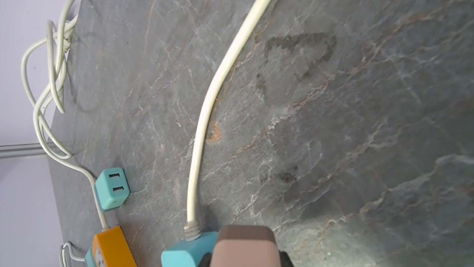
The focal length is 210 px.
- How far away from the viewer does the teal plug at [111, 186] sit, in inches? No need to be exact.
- Close to 10 in.
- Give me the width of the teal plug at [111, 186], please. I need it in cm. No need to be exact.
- Best guess: 4 cm.
